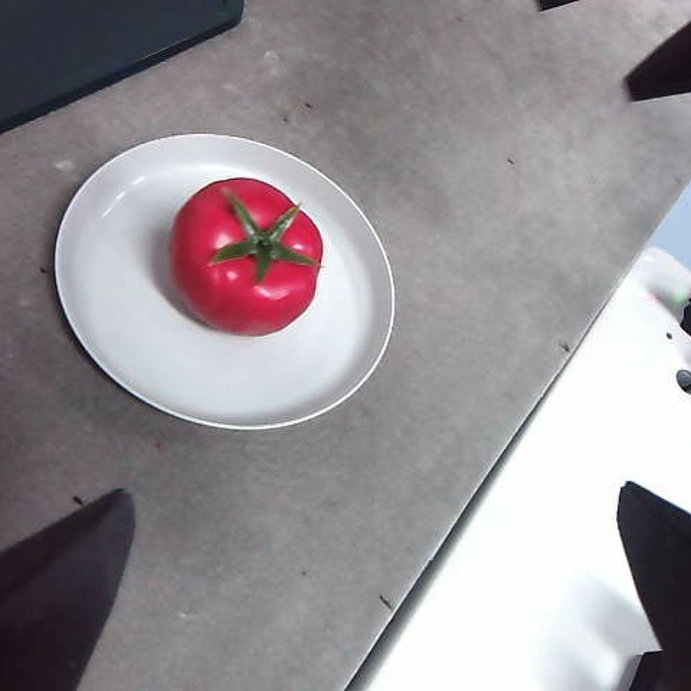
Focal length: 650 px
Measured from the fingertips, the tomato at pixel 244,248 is 22.9 centimetres away.
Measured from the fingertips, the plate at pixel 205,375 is 24.5 centimetres away.
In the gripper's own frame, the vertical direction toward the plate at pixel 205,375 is down.
